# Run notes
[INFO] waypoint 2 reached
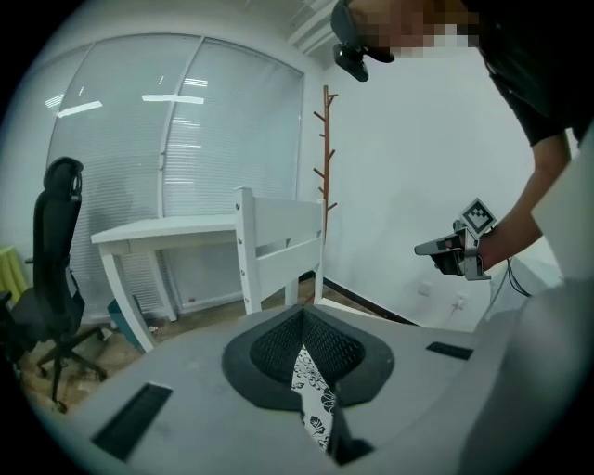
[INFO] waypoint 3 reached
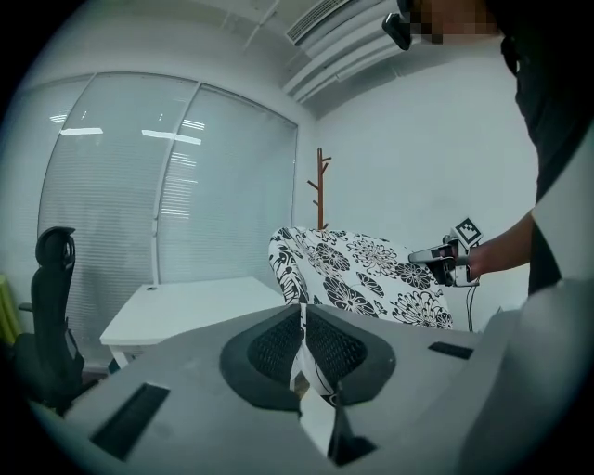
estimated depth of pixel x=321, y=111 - 108.5 cm.
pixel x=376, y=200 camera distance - 94.3 cm.
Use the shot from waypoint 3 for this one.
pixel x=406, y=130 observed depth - 65.1 cm.
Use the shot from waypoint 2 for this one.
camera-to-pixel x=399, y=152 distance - 76.1 cm.
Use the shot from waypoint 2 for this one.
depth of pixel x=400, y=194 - 81.2 cm.
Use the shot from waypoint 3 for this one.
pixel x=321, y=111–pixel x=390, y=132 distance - 73.0 cm.
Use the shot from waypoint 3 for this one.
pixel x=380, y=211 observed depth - 93.3 cm.
